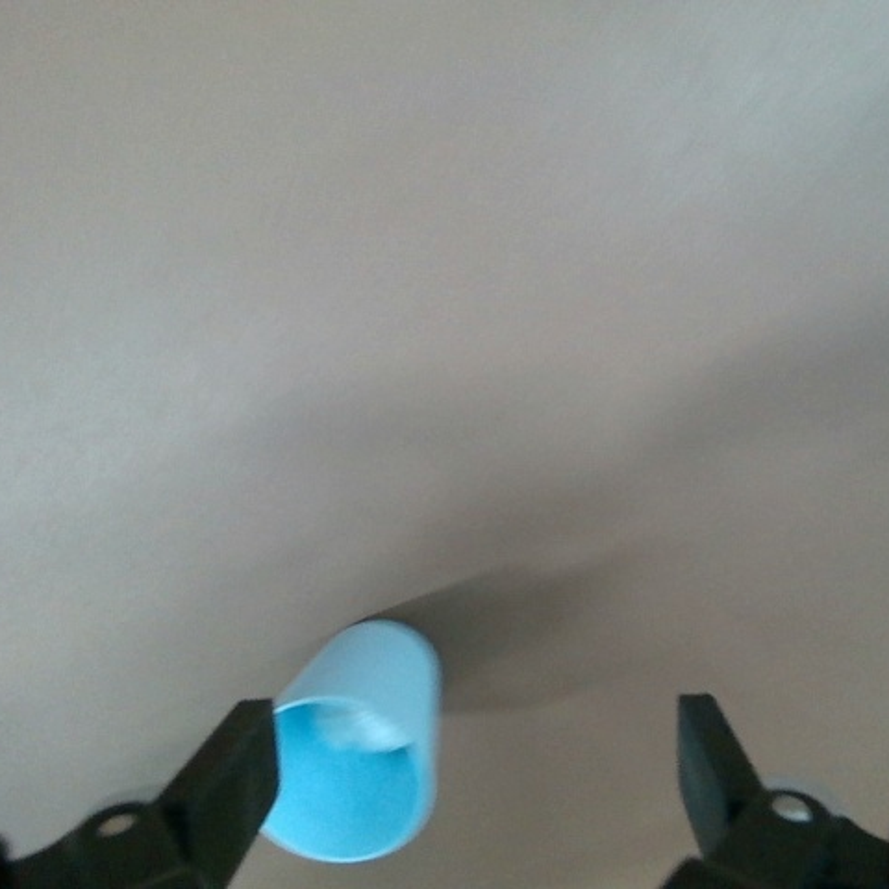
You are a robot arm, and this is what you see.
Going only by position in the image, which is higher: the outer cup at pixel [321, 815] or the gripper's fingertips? the gripper's fingertips
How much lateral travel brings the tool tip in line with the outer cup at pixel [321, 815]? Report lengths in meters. left by 0.072 meters
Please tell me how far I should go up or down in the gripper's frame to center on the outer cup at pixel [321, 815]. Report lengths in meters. down by 0.103 meters
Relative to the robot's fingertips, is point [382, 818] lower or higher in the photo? lower
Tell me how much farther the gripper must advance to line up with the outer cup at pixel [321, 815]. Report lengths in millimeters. about 113 millimeters
